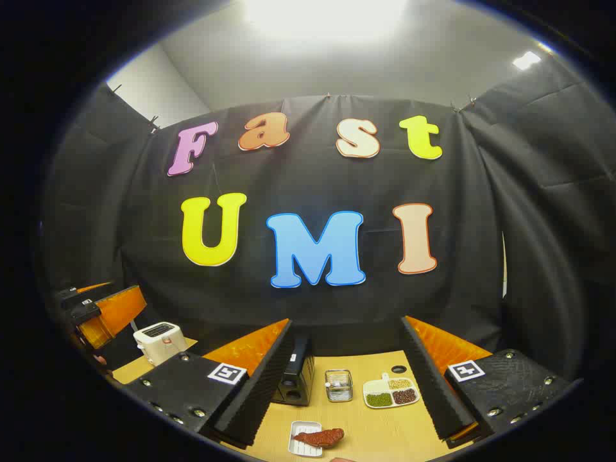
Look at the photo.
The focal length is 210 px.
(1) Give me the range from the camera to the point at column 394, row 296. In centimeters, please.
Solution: 66.8 centimeters.
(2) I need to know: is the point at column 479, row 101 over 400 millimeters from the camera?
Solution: Yes.
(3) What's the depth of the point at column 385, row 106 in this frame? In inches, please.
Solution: 33.2 inches.
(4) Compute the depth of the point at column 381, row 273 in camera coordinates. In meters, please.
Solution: 0.691 meters.
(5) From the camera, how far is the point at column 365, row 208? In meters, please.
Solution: 0.738 meters.
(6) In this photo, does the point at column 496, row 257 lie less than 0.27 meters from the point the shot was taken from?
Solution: No.
